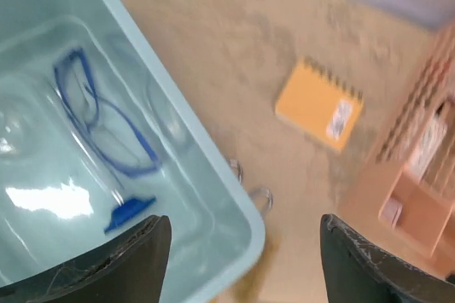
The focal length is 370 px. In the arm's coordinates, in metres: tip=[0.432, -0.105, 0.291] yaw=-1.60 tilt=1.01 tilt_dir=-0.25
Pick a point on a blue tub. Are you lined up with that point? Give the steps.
Blue tub: pixel (9, 191)
Going straight down, the gripper lands at: (174, 215)
Offset right in the picture ≈ -0.158 m
Offset up in the picture ≈ 0.023 m
Picture right, in the arm's axes = (cos(yaw), sin(yaw)) = (cos(-1.60), sin(-1.60)) = (-0.029, -1.000)
Picture up, in the arm's axes = (-sin(yaw), cos(yaw)) = (1.000, -0.029)
Move = offset right × picture right + offset up × picture up = -0.158 × (-0.029, -1.000) + 0.023 × (1.000, -0.029) = (0.028, 0.157) m
Goal = tip + move = (0.432, -0.105) + (0.028, 0.157) = (0.460, 0.052) m
Distance to move = √(0.028² + 0.157²) = 0.159 m
Lined up (within 0.02 m)? 0.159 ≥ 0.02, so no
